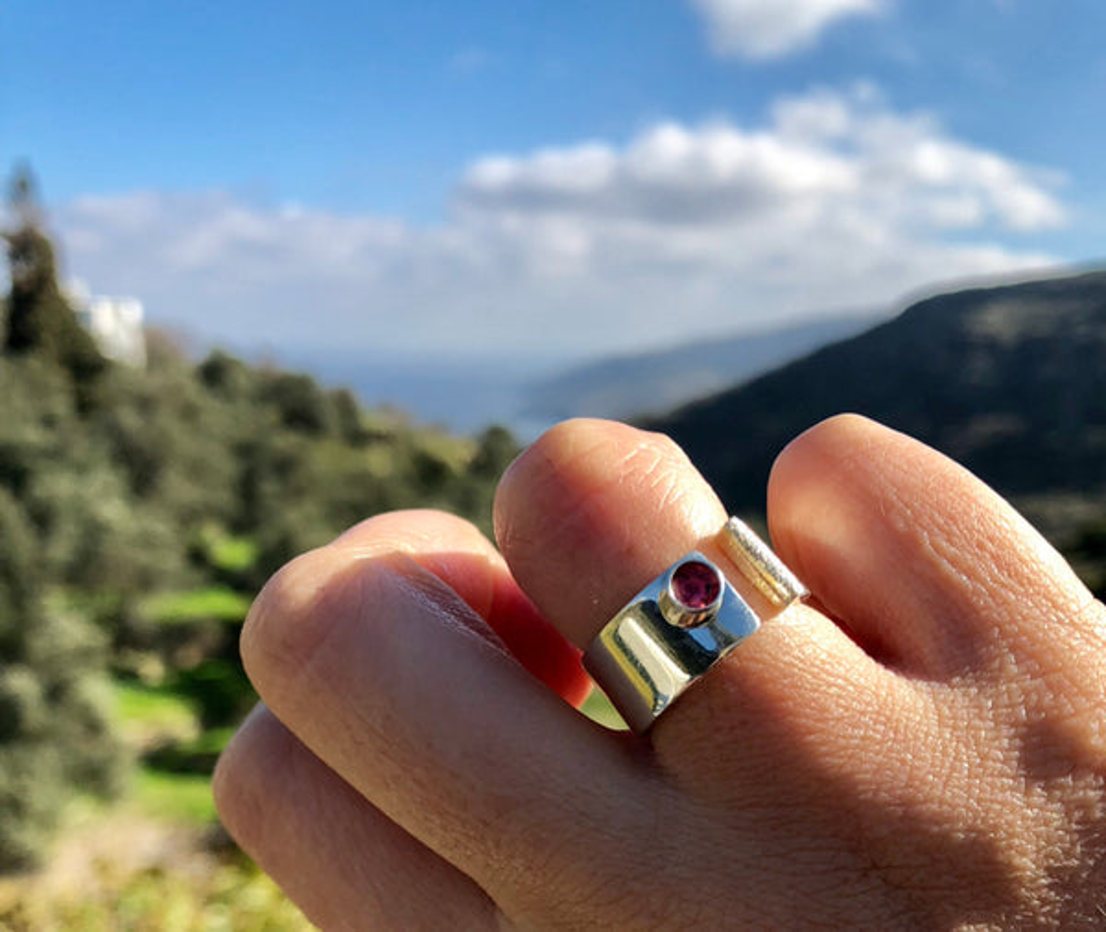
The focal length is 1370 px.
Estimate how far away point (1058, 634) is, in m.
0.132
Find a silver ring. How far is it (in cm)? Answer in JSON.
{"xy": [684, 625], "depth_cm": 12.5}
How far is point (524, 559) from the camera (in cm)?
13.4
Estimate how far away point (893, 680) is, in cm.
12.9
